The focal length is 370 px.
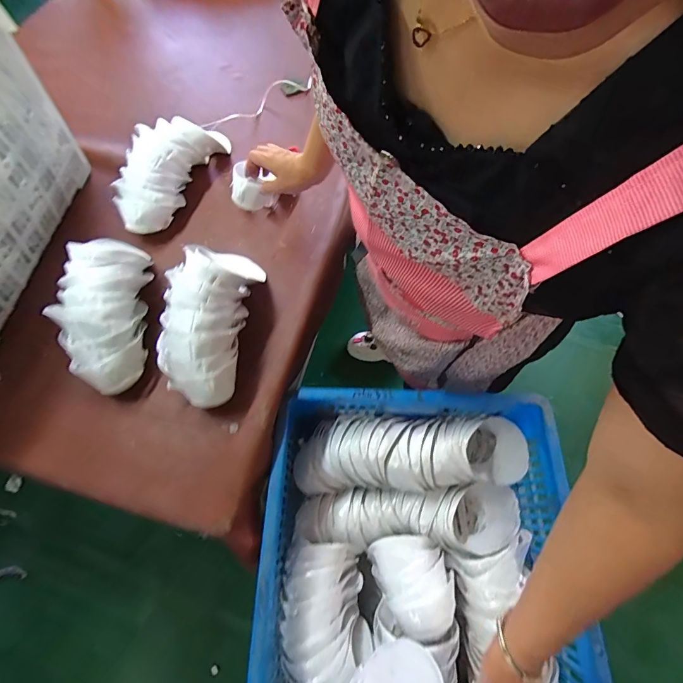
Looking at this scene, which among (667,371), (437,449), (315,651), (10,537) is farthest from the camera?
(10,537)

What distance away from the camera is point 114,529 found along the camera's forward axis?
3.995 feet

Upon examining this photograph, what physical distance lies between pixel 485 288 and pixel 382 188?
3.97 inches

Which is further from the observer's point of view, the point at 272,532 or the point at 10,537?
the point at 10,537

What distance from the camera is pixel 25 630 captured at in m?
1.035

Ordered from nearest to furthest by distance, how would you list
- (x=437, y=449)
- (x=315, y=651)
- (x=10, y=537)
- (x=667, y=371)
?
(x=667, y=371) → (x=315, y=651) → (x=437, y=449) → (x=10, y=537)

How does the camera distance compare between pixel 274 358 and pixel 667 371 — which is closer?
pixel 667 371

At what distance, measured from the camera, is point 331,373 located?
1.426 m

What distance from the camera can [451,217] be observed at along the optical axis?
23.0cm

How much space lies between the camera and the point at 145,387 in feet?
2.115

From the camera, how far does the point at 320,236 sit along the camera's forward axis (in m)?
0.779

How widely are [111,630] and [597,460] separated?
144.5 cm

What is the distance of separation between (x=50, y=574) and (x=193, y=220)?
3.779 ft

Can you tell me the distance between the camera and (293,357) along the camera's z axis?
666 mm

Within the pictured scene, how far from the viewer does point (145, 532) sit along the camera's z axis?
1.246m

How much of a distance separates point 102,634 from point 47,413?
36.07 inches

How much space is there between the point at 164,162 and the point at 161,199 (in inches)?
2.93

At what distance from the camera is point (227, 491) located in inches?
22.04

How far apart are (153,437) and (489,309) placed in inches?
21.76

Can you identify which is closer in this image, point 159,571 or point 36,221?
point 36,221

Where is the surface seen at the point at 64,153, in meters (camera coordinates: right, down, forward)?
(-0.597, -0.404, 0.802)

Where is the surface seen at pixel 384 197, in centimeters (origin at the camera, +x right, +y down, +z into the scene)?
(3.0, -10.1, 26.3)

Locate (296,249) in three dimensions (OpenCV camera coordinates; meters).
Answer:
(-0.093, -0.188, 0.763)
